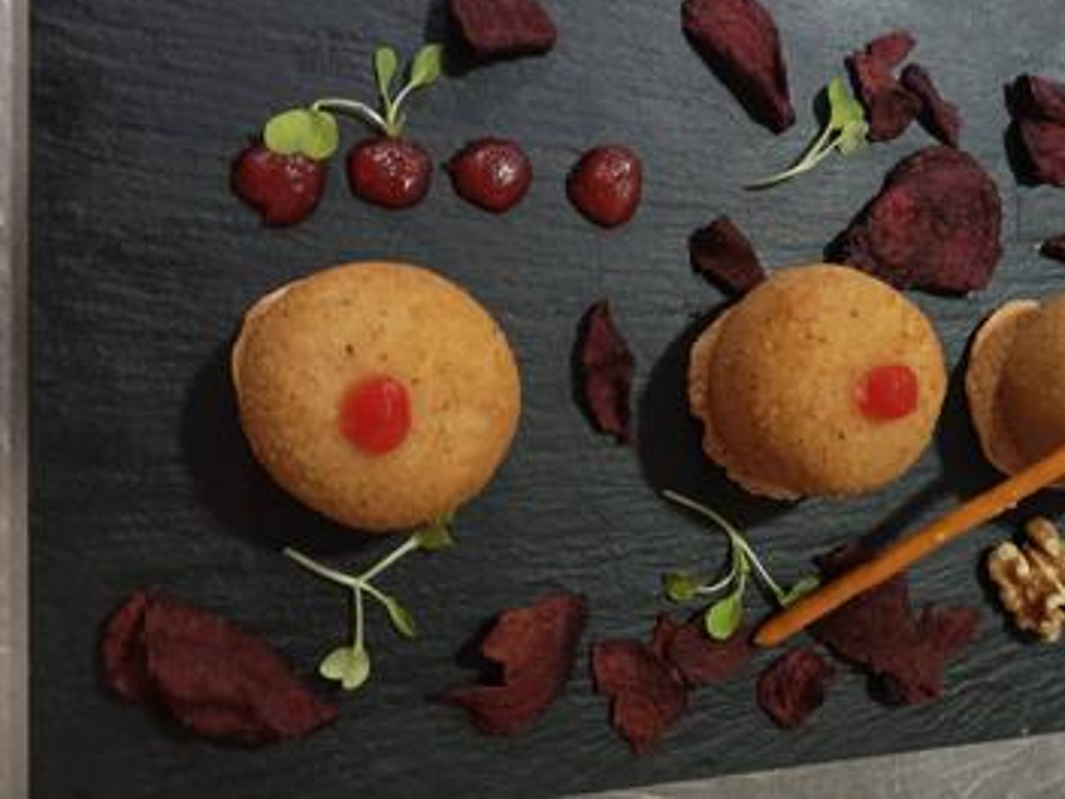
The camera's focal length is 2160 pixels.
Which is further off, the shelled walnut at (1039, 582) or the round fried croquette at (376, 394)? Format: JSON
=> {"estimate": "shelled walnut"}
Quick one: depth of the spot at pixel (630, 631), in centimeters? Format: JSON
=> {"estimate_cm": 43.2}
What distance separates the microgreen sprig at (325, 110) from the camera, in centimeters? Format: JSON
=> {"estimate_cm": 40.7}
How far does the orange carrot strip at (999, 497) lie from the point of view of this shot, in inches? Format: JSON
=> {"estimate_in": 16.8}
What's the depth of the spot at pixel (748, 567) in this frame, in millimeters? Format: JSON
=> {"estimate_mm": 438}
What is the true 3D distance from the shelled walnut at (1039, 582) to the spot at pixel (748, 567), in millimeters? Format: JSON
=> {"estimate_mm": 64}
